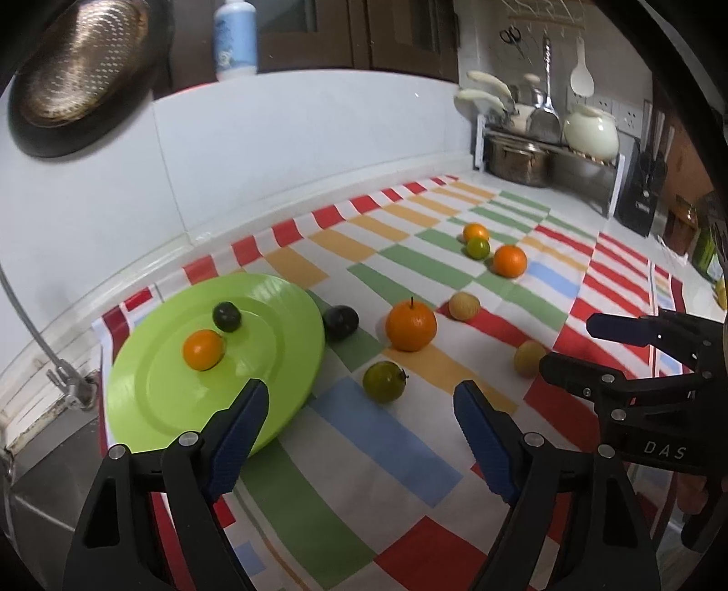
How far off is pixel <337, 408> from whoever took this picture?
0.184m
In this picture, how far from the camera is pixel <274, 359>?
0.213m
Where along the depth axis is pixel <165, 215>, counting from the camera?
0.274m
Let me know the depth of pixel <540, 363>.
0.131m
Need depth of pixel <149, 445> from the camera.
0.141m
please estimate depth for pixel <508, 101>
0.491m
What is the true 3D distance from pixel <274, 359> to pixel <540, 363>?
0.188m
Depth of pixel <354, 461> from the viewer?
0.154m
